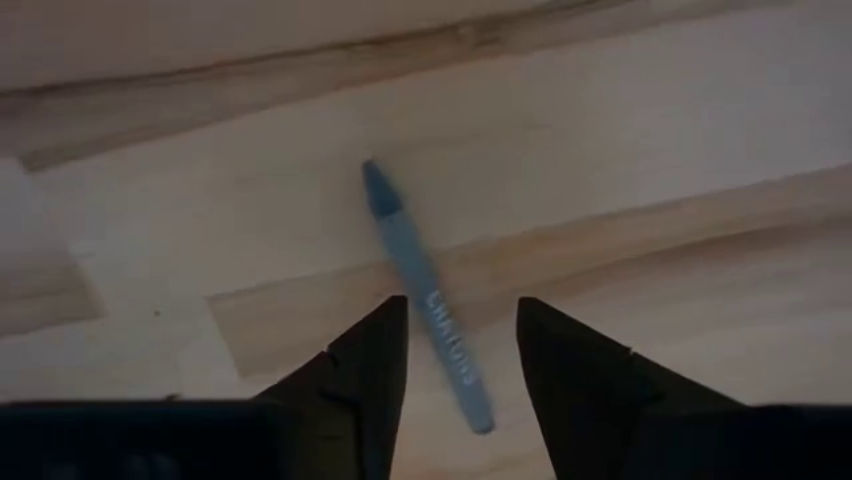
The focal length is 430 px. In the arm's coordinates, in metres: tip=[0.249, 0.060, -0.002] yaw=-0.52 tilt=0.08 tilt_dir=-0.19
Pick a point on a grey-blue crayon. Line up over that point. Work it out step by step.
Grey-blue crayon: at (424, 296)
Where the gripper would land: (461, 296)
Error right in the image ~ -0.010 m
Error up in the image ~ 0.002 m
Image right, in the arm's axes = (cos(yaw), sin(yaw)) = (cos(-0.52), sin(-0.52)) = (0.868, -0.497)
Image up, in the arm's axes = (-sin(yaw), cos(yaw)) = (0.497, 0.868)
Move = error right * image right + error up * image up = -0.010 * (0.868, -0.497) + 0.002 * (0.497, 0.868) = (-0.008, 0.007) m
Goal = tip + move = (0.249, 0.060) + (-0.008, 0.007) = (0.241, 0.067) m
Length of the move = sqrt((-0.008)**2 + 0.007**2) = 0.011 m
Lined up before the move (within 0.02 m)? 0.011 < 0.02, so yes
